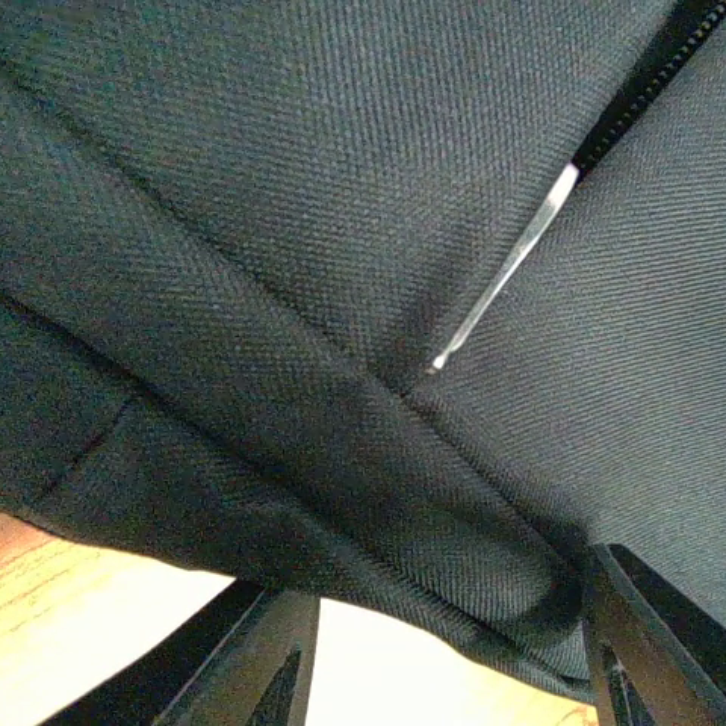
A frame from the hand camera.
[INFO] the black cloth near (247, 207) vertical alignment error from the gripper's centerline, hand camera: Up 5.9 cm
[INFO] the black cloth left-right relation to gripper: Left
